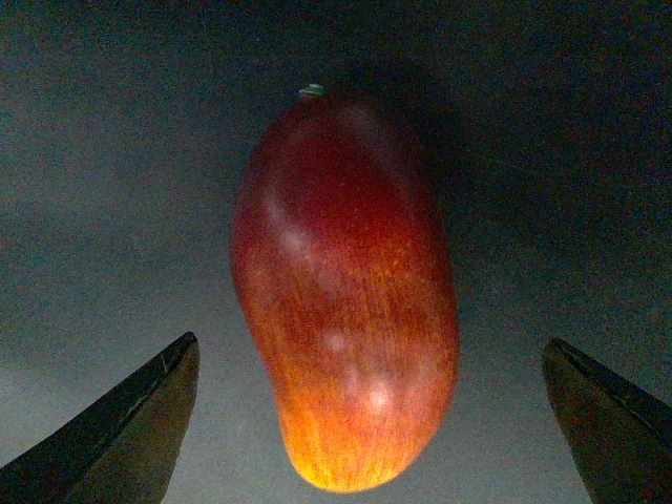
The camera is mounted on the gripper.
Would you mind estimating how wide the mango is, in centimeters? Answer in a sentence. The width of the mango is 5.7 centimetres.
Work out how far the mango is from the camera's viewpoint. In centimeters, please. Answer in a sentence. The camera's distance to the mango comes out to 9.7 centimetres.
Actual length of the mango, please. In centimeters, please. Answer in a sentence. Judging from the image, the mango is about 11.0 centimetres long.
